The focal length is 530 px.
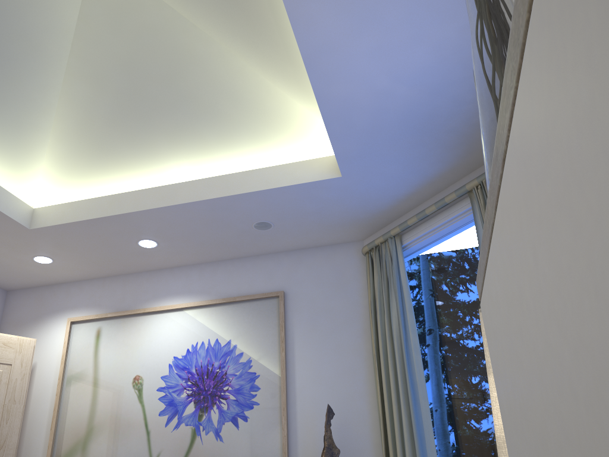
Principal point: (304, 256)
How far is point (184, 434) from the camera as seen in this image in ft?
11.1

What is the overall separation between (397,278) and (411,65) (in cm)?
136

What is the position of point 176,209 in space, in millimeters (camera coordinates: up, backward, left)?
(282, -3154, 767)

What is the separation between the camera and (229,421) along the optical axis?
3351 mm

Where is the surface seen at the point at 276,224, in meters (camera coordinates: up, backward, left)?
(0.21, -3.37, 0.18)

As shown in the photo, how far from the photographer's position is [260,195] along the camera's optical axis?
9.98 feet

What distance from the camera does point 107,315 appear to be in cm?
387

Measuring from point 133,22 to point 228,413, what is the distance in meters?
2.35

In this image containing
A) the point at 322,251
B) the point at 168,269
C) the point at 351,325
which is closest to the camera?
the point at 351,325

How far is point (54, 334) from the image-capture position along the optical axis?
155 inches

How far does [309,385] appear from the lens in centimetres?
333

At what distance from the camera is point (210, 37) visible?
278 cm

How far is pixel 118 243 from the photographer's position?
352cm

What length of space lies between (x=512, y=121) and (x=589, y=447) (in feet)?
0.59

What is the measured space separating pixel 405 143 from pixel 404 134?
0.23 ft

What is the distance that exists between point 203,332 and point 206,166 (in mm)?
1166

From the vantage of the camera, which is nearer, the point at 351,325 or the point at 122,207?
the point at 122,207

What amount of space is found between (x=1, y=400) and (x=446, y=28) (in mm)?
3495

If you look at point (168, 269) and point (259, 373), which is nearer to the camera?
point (259, 373)

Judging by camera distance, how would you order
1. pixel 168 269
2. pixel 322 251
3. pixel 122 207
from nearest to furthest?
pixel 122 207, pixel 322 251, pixel 168 269

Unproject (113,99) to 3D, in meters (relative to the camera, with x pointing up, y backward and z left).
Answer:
(0.90, -3.02, 1.09)

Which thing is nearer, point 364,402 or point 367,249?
point 364,402

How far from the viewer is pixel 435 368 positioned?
9.70ft
